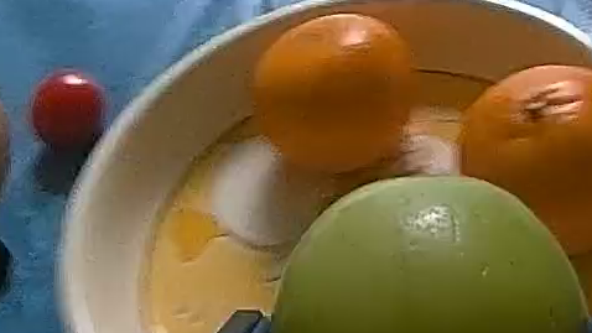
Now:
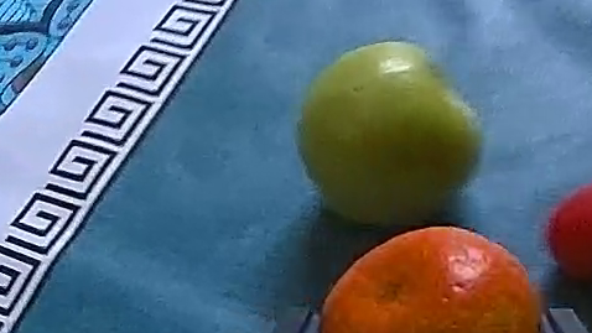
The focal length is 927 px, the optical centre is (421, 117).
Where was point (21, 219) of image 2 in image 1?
out of view
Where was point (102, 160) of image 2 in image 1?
out of view
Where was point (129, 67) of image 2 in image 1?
out of view
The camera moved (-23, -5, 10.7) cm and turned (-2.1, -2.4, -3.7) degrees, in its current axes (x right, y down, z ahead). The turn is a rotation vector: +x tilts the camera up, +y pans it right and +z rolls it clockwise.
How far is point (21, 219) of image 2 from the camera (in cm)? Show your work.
Match in image 1: out of view, so can't triangulate
Depth ≈ 30.2 cm
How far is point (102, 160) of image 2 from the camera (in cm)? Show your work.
Match in image 1: out of view, so can't triangulate
Depth ≈ 31.6 cm
